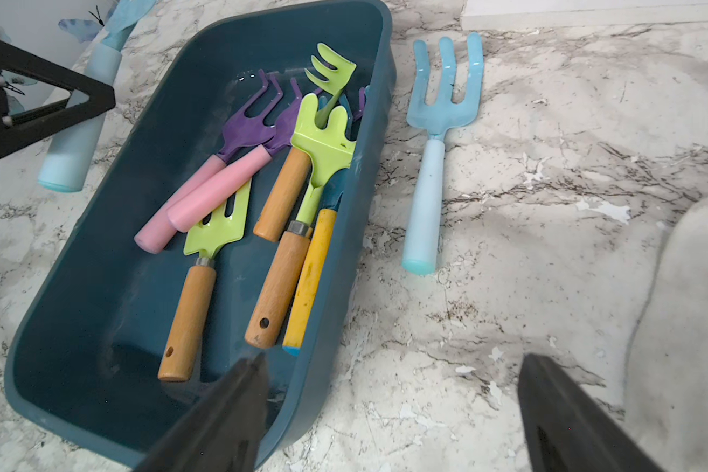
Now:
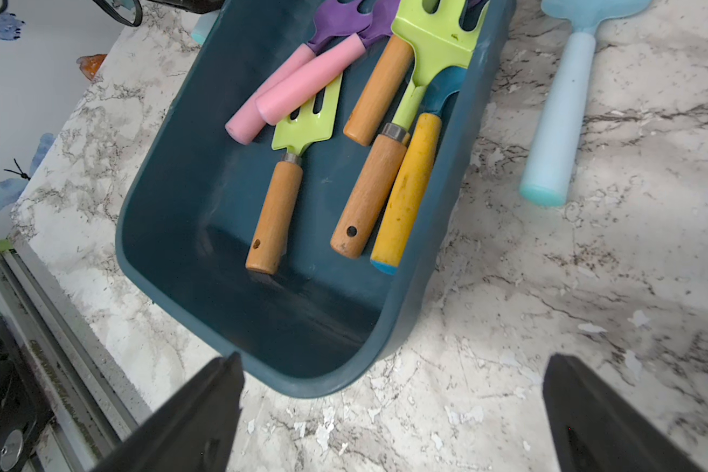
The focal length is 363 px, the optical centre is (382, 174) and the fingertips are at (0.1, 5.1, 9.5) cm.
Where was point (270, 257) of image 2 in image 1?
[184, 363]
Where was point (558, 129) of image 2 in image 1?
[424, 212]
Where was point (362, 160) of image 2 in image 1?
[271, 255]
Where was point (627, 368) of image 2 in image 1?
[492, 396]
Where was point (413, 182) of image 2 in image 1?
[316, 270]
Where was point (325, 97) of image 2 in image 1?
[235, 201]
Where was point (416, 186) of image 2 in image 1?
[318, 272]
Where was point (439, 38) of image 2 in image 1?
[331, 147]
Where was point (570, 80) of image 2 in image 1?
[428, 175]
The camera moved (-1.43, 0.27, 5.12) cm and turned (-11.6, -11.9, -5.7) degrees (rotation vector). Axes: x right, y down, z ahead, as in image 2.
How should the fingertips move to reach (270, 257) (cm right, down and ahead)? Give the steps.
Match in image 1: (184, 363)
Lens distortion: small
Without the rotation = (184, 363) rotated by (11.6, 11.9, 5.7) degrees = (272, 252)
Parallax in y = 252 - 257 = -5 px, too small to triangulate
Depth by eye ~ 25.7 cm
Right of the camera ~ -8.0 cm
Down from the camera ~ 5.5 cm
From the fingertips = (right, down, depth) - fingertips = (-8.0, 5.5, 25.7) - (0.1, 5.1, 9.5) = (-8.1, 0.4, 16.2) cm
Between the fingers? no
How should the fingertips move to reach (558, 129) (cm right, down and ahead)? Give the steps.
Match in image 1: (424, 212)
Lens distortion: small
Without the rotation = (424, 212) rotated by (11.6, 11.9, 5.7) degrees = (503, 146)
Parallax in x = 503 - 558 = -55 px
Pixels from centre = 503 - 382 = 121 px
Depth = (focal length * move right - pixels from centre * move ahead) / parallax = (363 * (-1.43) - 121 * 5.12) / (-55) = (-519.09 - 619.52) / (-55) = -1138.61 / (-55) = 20.7 cm
Right of the camera ~ 10.0 cm
Down from the camera ~ -2.4 cm
From the fingertips = (right, down, depth) - fingertips = (10.0, -2.4, 20.7) - (0.1, 5.1, 9.5) = (9.9, -7.5, 11.2) cm
Between the fingers? no
